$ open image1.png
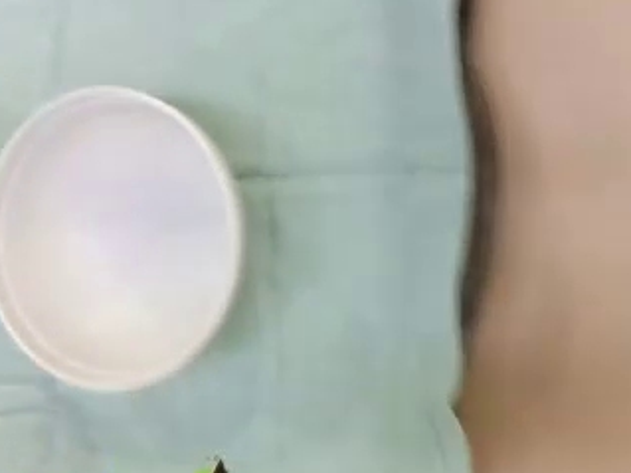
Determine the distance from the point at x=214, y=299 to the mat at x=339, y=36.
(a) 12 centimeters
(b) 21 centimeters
a
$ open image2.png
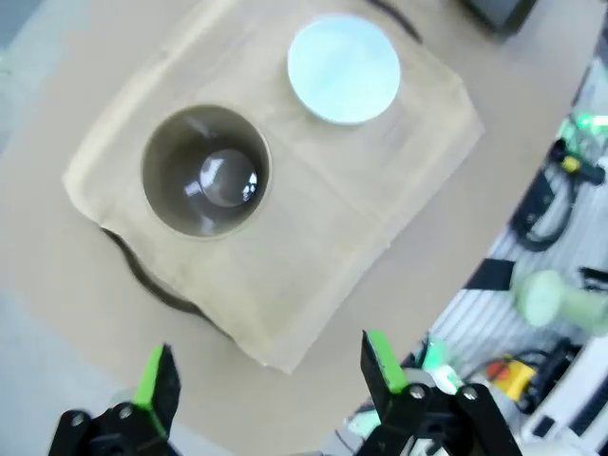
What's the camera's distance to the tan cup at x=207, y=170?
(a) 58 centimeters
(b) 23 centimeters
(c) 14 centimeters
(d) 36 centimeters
d
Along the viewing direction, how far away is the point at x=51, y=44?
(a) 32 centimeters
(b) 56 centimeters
a
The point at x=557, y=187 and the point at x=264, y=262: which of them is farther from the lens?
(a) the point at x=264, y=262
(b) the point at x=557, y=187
b
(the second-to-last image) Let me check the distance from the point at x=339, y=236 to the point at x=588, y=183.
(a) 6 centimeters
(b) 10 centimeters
b
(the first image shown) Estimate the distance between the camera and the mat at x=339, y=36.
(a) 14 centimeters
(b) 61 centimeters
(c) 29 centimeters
c
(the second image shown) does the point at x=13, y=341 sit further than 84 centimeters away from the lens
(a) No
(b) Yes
a
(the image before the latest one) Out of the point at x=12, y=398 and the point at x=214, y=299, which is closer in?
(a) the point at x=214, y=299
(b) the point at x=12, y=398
a
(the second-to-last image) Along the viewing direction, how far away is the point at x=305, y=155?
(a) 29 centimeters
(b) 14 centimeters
a
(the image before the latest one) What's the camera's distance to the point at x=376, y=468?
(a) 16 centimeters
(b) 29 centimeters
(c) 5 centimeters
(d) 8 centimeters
b
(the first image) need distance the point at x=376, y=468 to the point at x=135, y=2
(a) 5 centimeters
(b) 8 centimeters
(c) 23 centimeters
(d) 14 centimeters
c
